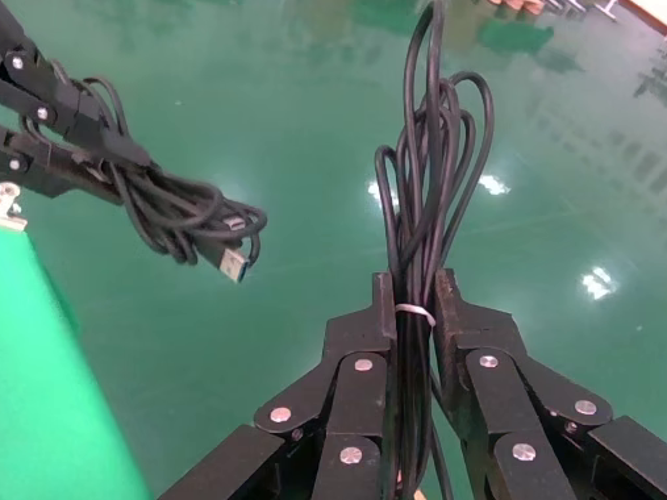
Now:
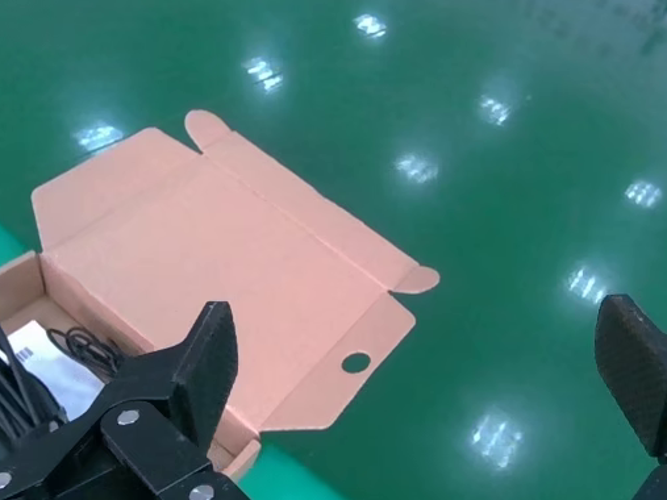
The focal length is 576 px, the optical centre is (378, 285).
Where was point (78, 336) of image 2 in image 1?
out of view
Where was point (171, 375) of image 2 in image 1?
on the gripper
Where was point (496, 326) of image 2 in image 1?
out of view
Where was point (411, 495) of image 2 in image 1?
out of view
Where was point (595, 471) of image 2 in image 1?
out of view
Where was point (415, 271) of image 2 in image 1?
out of view
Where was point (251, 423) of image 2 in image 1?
out of view
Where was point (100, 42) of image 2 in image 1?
[280, 292]
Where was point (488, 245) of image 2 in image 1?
out of view
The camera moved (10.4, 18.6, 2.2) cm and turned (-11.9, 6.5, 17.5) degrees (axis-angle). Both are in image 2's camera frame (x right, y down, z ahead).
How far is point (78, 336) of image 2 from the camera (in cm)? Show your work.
Match in image 1: out of view, so can't triangulate
Estimated depth ~ 43.2 cm
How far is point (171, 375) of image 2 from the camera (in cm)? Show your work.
Match in image 1: it moves with the camera, so can't triangulate
Estimated depth ~ 11.5 cm
